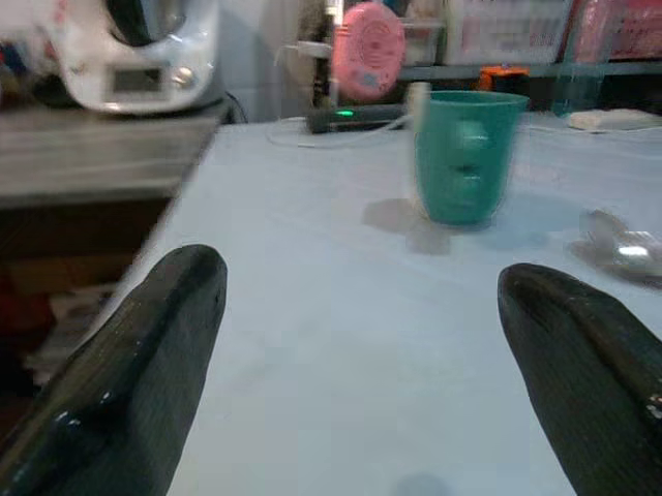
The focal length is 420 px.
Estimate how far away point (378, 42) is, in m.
0.699
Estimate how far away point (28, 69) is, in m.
0.964
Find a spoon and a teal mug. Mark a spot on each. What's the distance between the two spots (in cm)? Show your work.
Spoon: pixel (625, 251), depth ≈ 26.3 cm
Teal mug: pixel (462, 154), depth ≈ 28.2 cm
Offset across the image ≈ 11.5 cm
Depth offset = 28.2 − 26.3 = 1.9 cm
Straight-line distance = √(offset across the image² + depth offset²) = √(11.5² + 1.9²) = 11.7 cm
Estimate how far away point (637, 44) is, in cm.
80.2
